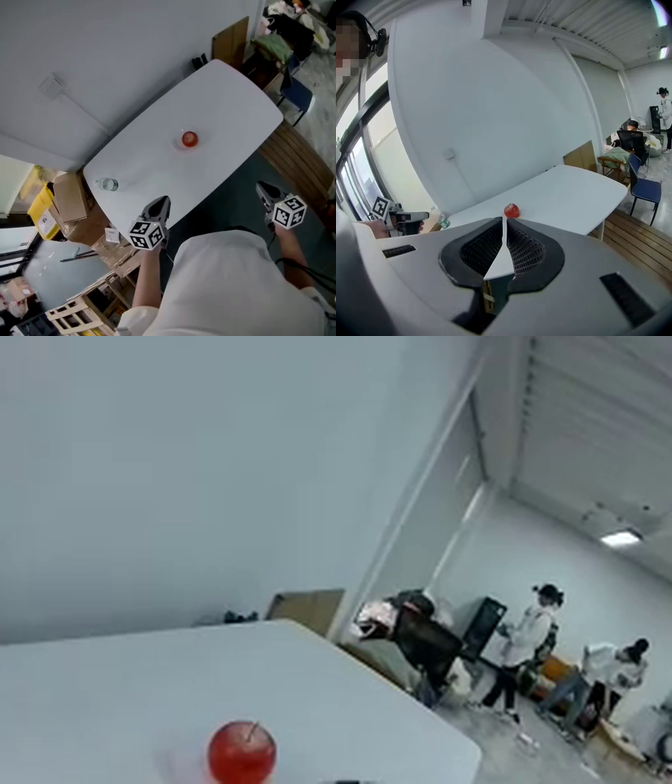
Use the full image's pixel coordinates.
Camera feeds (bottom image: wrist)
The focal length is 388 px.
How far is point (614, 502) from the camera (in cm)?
419.3
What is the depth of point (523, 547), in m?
5.148
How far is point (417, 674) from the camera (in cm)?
180.4
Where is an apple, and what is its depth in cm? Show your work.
Pixel: (244, 757)
Edge pixels: (207, 757), (275, 757)
Apparent span = 275 - 207 = 68 px
Actual span ≈ 7.5 cm
Depth = focal length × actual span / apparent span = 388 × 7.5 / 68 = 42.8 cm
